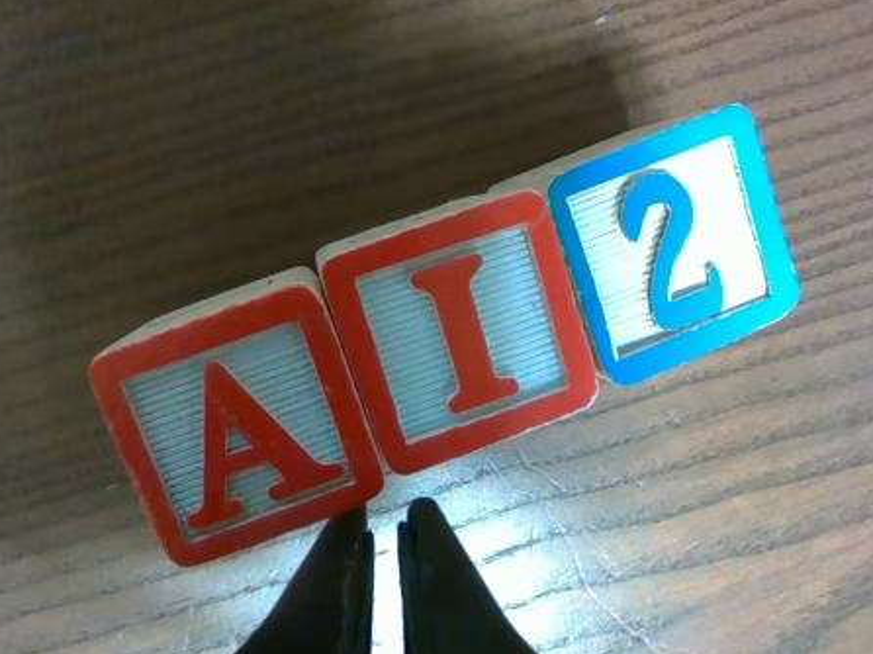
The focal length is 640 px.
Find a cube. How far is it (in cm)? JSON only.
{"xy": [660, 194], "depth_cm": 8.2}
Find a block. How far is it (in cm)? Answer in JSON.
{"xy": [226, 394], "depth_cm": 7.8}
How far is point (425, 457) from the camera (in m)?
0.082
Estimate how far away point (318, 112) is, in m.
0.104
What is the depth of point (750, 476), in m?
0.123
